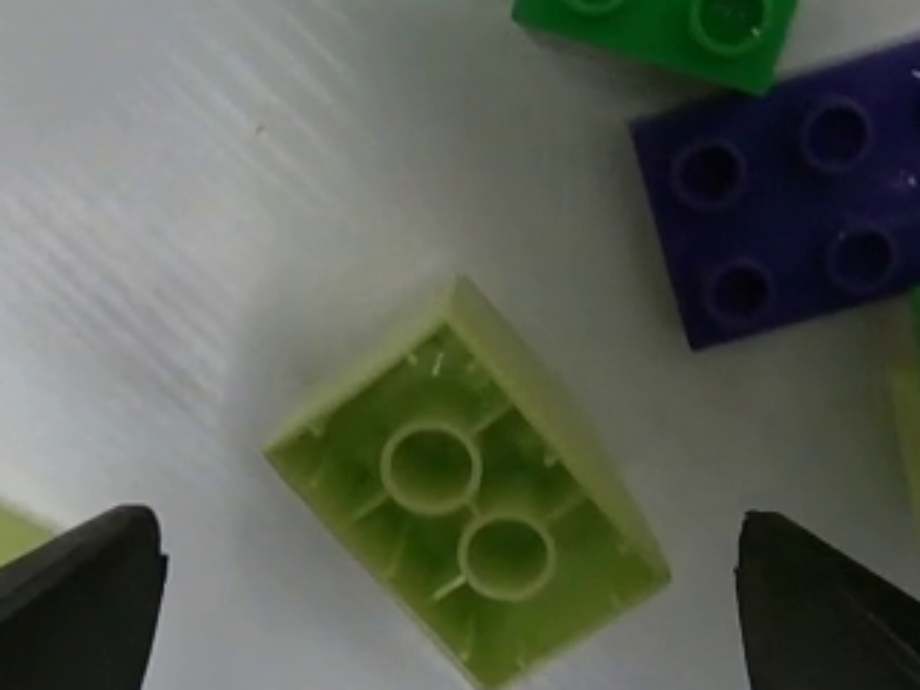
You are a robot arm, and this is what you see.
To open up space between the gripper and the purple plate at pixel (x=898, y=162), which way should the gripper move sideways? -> left
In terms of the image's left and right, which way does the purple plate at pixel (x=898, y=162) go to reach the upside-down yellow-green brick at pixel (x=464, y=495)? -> left
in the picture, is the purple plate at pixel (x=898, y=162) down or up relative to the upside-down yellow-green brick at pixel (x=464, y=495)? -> up
